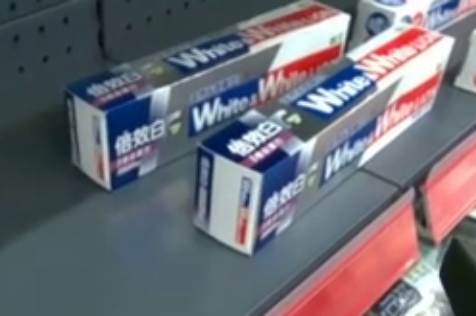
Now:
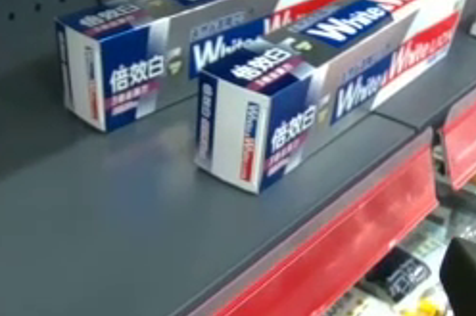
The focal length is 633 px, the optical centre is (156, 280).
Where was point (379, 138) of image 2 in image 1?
[365, 197]
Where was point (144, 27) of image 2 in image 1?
[146, 97]
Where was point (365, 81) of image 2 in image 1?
[352, 145]
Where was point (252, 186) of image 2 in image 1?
[246, 249]
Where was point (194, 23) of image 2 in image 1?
[193, 89]
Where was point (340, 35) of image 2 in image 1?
[328, 107]
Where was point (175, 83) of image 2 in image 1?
[175, 142]
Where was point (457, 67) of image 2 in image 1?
[440, 122]
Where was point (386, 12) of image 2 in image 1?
[371, 81]
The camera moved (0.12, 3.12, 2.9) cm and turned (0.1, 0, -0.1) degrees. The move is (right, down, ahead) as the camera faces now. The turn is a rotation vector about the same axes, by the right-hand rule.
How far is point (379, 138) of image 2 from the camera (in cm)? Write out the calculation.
In image 1: (365, 197)
Lens distortion: small
Without the rotation = (365, 197) rotated by (-0.1, 0, 0.1) degrees = (365, 198)
Disparity in y = 198 - 138 = 60 px
Pixels from centre = 198 - 280 = -82 px
Depth = (focal length * move down - pixels from centre * move ahead) / disparity = (633 * 3.12 - (-82) * 2.9) / 60 = (1974.96 - (-237.8)) / 60 = 2212.76 / 60 = 36.9 cm
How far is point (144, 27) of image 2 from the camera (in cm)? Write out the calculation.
In image 1: (146, 97)
Lens distortion: small
Without the rotation = (146, 97) rotated by (-0.1, 0, 0.1) degrees = (146, 98)
Disparity in y = 98 - 27 = 71 px
Pixels from centre = 98 - 280 = -182 px
Depth = (focal length * move down - pixels from centre * move ahead) / disparity = (633 * 3.12 - (-182) * 2.9) / 71 = (1974.96 - (-527.8)) / 71 = 2502.76 / 71 = 35.3 cm
